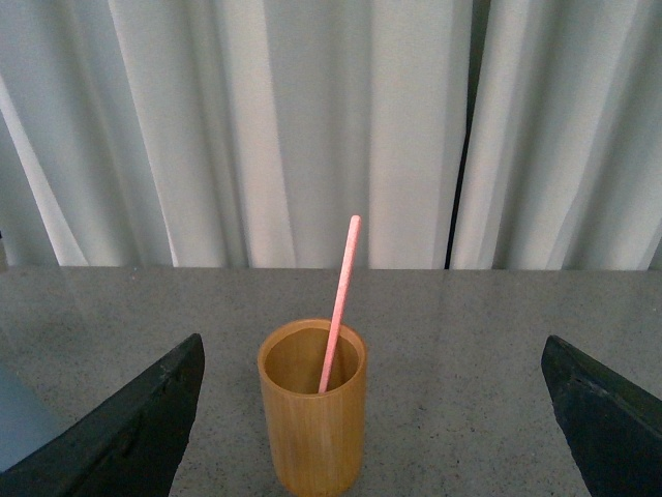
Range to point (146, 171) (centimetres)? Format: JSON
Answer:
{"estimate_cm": 60.2}
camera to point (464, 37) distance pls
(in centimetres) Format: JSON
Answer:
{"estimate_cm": 48.7}
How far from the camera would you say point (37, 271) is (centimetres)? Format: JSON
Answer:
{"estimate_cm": 66.0}
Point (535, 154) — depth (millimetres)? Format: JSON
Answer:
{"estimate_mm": 585}
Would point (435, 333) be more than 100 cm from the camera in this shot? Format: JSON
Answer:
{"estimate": false}
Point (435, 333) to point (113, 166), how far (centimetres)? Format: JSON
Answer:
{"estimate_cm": 54.2}
